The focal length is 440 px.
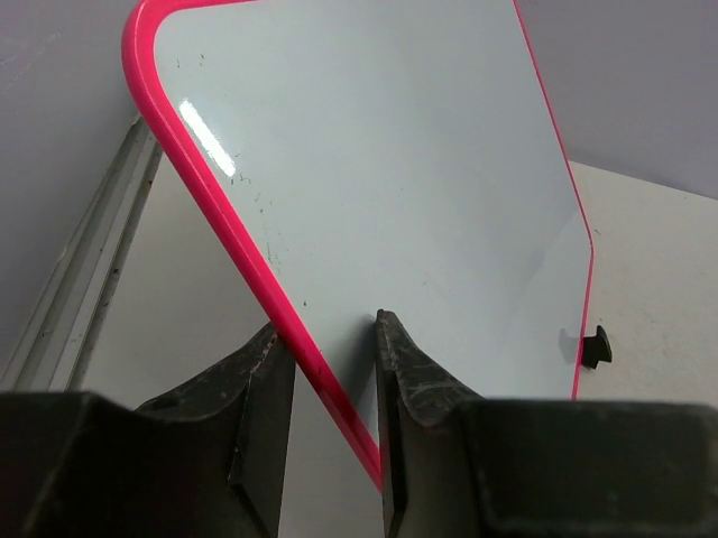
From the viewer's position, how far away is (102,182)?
0.388 meters

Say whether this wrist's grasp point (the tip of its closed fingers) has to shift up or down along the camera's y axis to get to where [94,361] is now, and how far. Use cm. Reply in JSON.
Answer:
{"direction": "down", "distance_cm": 3.6}

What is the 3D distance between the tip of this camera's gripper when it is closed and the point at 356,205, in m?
0.043

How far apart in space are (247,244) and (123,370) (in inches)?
7.51

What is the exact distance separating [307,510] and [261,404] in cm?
18.9

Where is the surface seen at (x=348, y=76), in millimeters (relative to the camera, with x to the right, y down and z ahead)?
(-1, -77, 171)

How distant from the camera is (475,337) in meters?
0.217

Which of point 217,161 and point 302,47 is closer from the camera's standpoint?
point 217,161

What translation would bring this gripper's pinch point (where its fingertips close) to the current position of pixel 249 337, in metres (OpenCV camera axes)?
(-0.064, 0.028, 0.154)

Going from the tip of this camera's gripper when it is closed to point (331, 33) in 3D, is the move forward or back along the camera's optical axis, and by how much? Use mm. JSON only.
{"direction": "forward", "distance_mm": 19}

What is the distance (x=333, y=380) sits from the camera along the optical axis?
13.2 cm

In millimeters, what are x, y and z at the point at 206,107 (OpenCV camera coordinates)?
(-38, -44, 115)

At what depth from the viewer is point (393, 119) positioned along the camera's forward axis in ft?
0.629

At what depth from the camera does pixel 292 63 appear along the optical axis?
5.75 inches

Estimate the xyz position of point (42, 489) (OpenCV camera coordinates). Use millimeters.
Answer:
(-22, 15, 31)

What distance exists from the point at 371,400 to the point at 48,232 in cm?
27.3

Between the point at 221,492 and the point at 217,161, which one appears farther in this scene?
the point at 217,161

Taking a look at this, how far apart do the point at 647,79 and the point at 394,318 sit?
663 millimetres

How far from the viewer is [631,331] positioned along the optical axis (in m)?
0.436

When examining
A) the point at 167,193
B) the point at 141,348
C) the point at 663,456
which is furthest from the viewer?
the point at 167,193

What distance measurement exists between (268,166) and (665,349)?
0.470 metres

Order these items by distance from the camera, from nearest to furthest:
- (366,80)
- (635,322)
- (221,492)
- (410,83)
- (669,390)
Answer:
1. (221,492)
2. (366,80)
3. (410,83)
4. (669,390)
5. (635,322)

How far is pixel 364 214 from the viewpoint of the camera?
0.162 metres

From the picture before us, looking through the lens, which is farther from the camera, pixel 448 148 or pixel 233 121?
pixel 448 148

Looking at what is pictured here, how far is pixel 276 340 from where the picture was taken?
0.114 m

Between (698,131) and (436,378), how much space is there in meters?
0.802

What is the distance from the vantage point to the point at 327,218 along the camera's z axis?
0.144m
